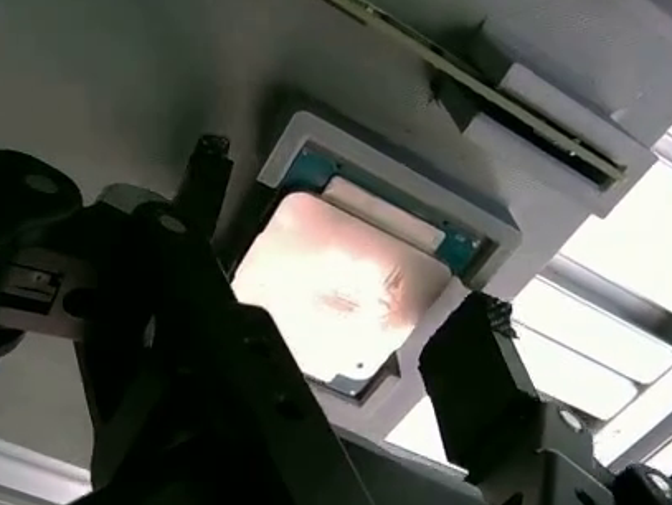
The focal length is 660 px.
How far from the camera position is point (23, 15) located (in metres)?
0.128

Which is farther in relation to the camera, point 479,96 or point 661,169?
point 661,169

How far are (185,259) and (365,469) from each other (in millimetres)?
42

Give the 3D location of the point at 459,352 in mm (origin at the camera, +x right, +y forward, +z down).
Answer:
(26, 139, 21)

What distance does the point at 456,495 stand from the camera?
87 mm

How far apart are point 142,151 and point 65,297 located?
0.054 meters

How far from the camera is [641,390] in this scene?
0.657 ft

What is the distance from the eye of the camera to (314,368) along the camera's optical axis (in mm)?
161

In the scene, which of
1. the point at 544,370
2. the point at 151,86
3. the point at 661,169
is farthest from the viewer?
the point at 544,370

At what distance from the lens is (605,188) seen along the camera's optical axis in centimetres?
12.8

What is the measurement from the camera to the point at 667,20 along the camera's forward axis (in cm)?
13.6

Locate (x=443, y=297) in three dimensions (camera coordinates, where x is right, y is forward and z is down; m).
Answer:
(0.026, 0.162, 0.011)

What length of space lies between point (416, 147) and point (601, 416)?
11.3cm

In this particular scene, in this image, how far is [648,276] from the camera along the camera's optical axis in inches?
6.97

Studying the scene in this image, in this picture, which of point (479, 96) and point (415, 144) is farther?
point (415, 144)

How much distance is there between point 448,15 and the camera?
0.133 meters

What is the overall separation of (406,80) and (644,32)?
0.047m

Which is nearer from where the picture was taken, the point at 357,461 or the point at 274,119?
the point at 357,461

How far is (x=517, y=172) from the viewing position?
150 millimetres

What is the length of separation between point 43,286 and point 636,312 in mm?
155

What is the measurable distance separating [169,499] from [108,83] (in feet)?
0.318

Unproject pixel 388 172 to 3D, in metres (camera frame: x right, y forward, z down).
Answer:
(0.011, 0.137, -0.016)

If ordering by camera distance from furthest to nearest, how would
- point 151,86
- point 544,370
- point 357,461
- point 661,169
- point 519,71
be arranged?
point 544,370
point 661,169
point 151,86
point 519,71
point 357,461
